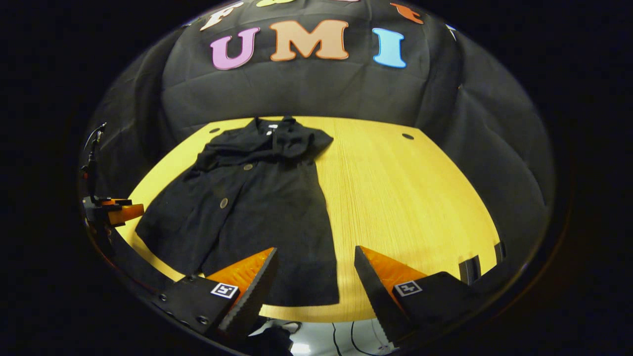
- camera-to-pixel [205, 263] distance (inches): 6.8
- depth to pixel [327, 228] (inches): 9.2
- more distant of pixel [399, 284] / pixel [271, 199]: pixel [271, 199]
- pixel [174, 186] camera range (inches): 10.9
- pixel [266, 207]–pixel [271, 199] distance (inches): 0.8
- pixel [296, 87] depth value (inches): 24.9
- true distance pixel [399, 284] to pixel [327, 228] (inches): 6.6
